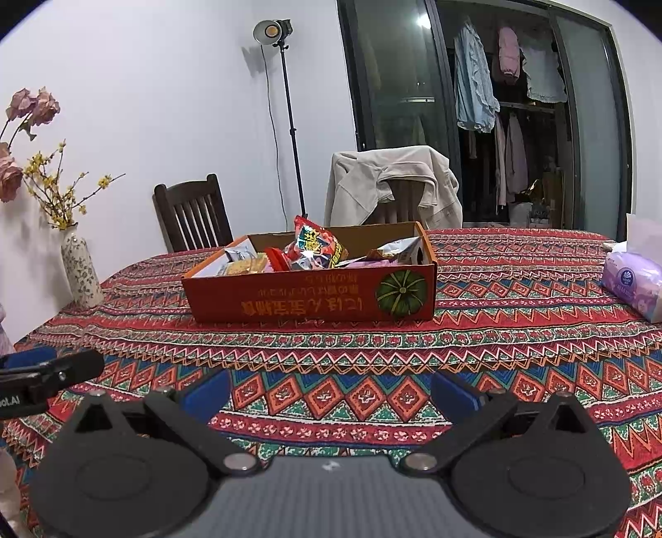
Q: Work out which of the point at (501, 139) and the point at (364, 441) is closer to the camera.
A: The point at (364, 441).
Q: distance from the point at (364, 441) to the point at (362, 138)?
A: 2.03 m.
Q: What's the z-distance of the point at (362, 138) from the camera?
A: 1.85 m.
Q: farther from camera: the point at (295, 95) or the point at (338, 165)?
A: The point at (295, 95).
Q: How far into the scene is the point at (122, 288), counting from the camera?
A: 0.62 m.
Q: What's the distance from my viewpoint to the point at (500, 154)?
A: 2.54 m.
